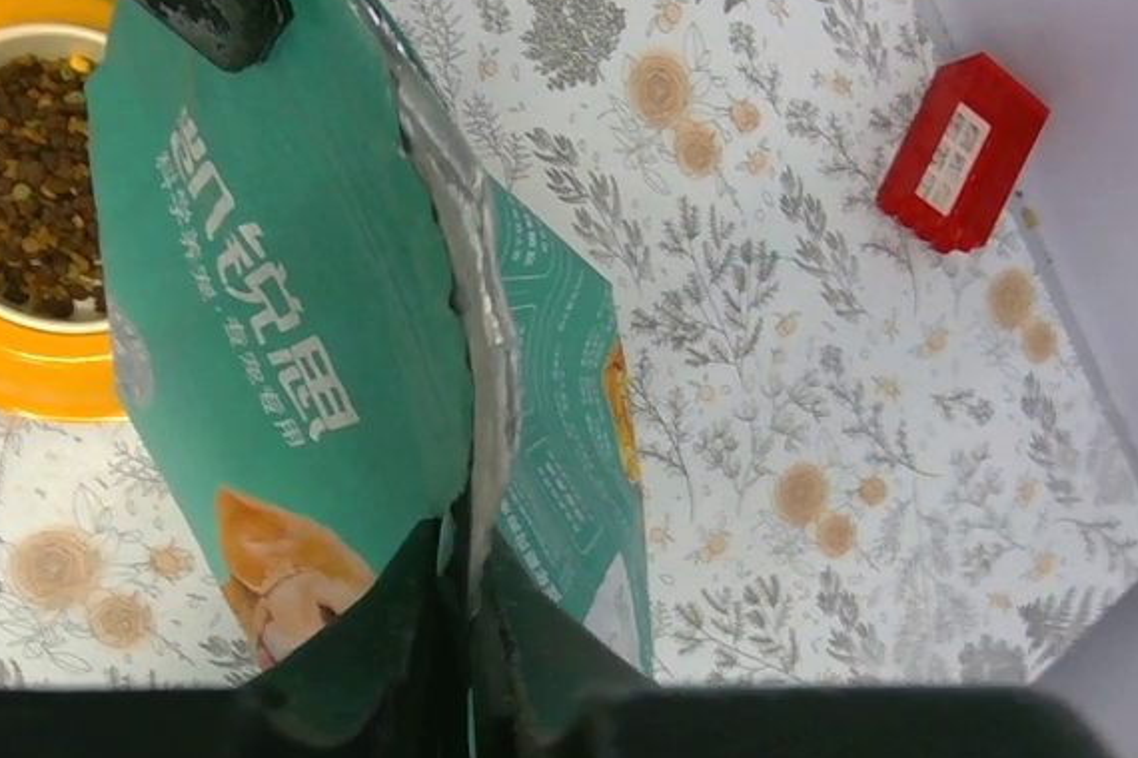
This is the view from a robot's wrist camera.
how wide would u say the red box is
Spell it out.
Seven centimetres
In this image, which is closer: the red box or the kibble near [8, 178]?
The kibble
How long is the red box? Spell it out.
Eleven centimetres
